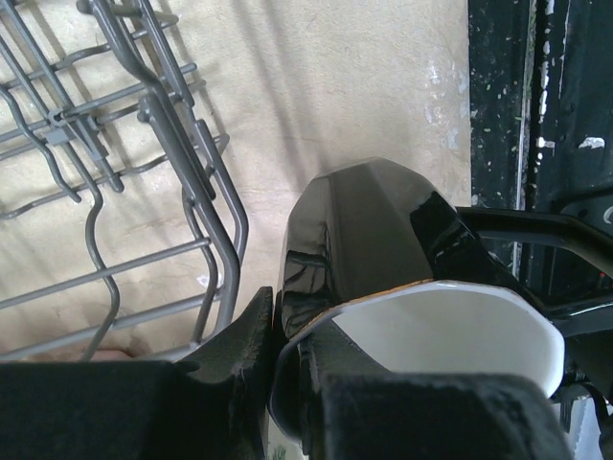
Please tell me the depth of the spot at 357,260 as seen from the camera. A rough figure will do. Say it as you would aloud.
Ten centimetres.
Say which is nearer to the lens: the spot at 472,25 or the black mug at pixel 364,230.
The black mug at pixel 364,230.
Along the viewing direction, how far away is the spot at 133,237? A rough figure will do. Say it as you would aloud.
Twenty-three centimetres.
So how far away from us is the spot at 489,233 in this picture? A rough figure will do. Say it as you would aloud.
Fifteen centimetres.
How far into the scene is the spot at 183,26, counting from the camera? A rough figure will do. Say it as you would aloud.
Eighteen centimetres.
What depth does the camera see the spot at 411,100 at? A rough figure will do. Say it as you would aloud.
Twenty-one centimetres.
